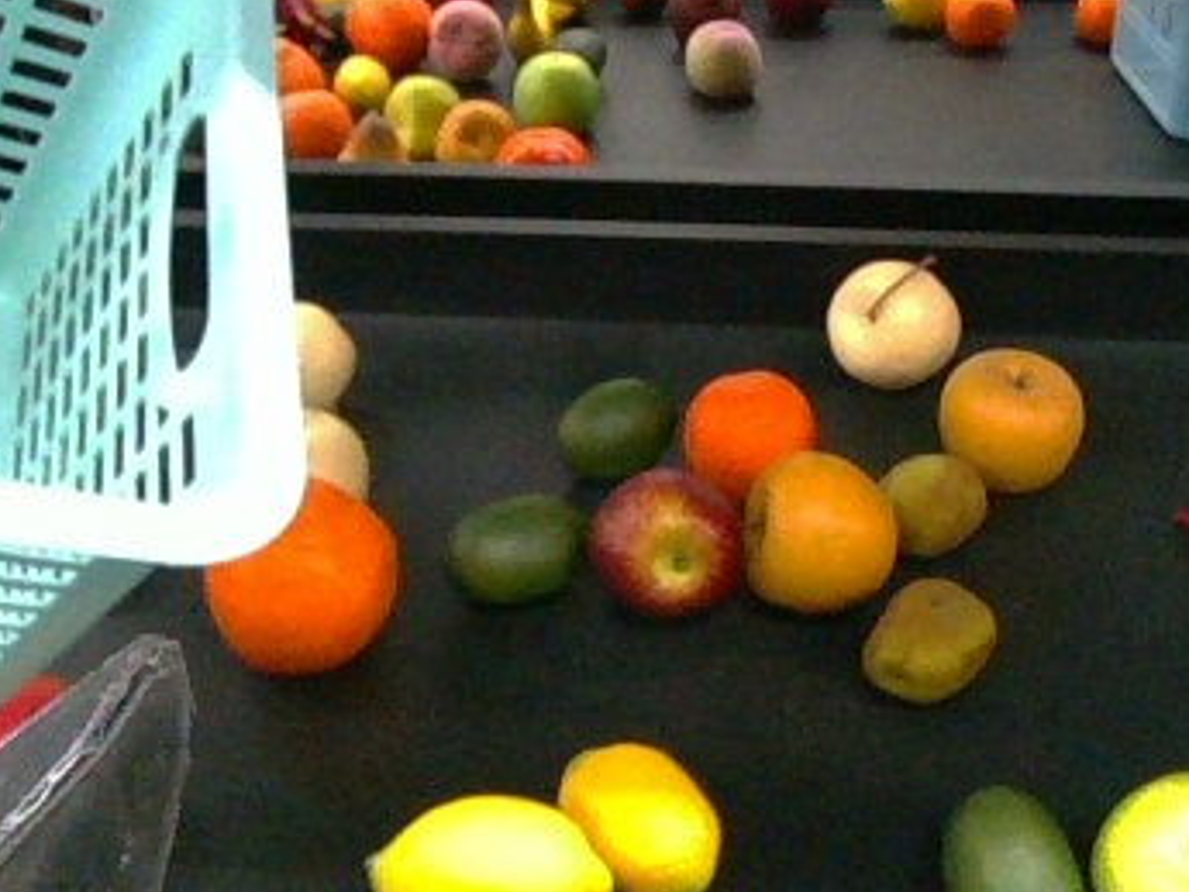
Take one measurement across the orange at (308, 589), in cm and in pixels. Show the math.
Real span ≈ 9.6 cm
Edge pixels: (235, 653), (384, 525)
Apparent span = √((384 - 235)² + (653 - 525)²) = 196 px
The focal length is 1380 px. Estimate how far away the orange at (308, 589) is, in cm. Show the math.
Depth = focal length × real span / apparent span = 1380 × 9.6 / 196 = 67.6 cm
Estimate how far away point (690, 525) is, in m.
0.72
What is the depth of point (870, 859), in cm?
60.9
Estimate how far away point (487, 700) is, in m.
0.70
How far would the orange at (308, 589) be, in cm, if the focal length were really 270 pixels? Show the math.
Depth = focal length × real span / apparent span = 270 × 9.6 / 196 = 13.2 cm
